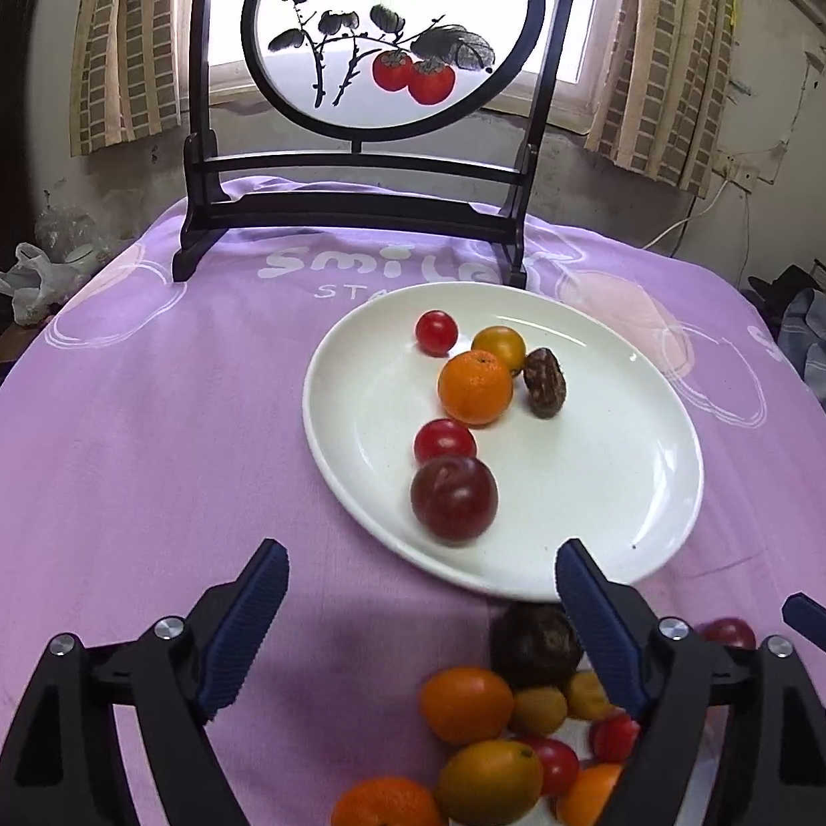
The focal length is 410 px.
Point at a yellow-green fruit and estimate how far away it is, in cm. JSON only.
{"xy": [491, 782], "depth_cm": 10.1}
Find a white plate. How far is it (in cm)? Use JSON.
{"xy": [613, 474], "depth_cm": 24.1}
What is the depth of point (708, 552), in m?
0.217
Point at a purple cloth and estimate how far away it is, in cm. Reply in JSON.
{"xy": [139, 453], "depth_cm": 20.7}
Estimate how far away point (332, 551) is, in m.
0.194
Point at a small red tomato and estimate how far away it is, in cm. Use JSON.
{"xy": [435, 330], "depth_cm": 27.7}
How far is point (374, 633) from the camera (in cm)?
17.2
